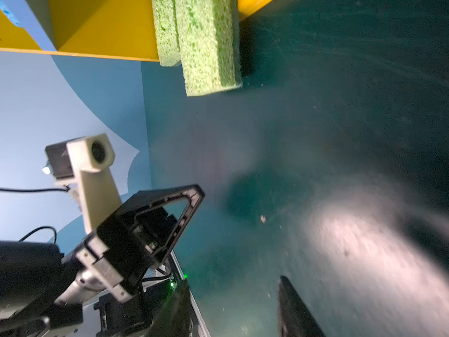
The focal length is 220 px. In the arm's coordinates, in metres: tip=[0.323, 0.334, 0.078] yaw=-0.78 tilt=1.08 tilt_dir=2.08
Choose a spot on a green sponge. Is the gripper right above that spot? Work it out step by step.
Green sponge: at (206, 5)
Going straight down, the gripper lands at: (328, 244)
Gap right in the image ≈ -0.078 m
Gap up in the image ≈ 0.136 m
Image right, in the arm's axes = (cos(yaw), sin(yaw)) = (cos(-0.78), sin(-0.78)) = (0.711, -0.703)
Image up, in the arm's axes = (-sin(yaw), cos(yaw)) = (0.703, 0.711)
Move = gap right × image right + gap up × image up = -0.078 × (0.711, -0.703) + 0.136 × (0.703, 0.711) = (0.040, 0.152) m
Target = tip + move = (0.323, 0.334) + (0.040, 0.152) = (0.363, 0.486) m
Length of the move = √(0.040² + 0.152²) = 0.157 m
Lined up (within 0.02 m)? 0.157 ≥ 0.02, so no
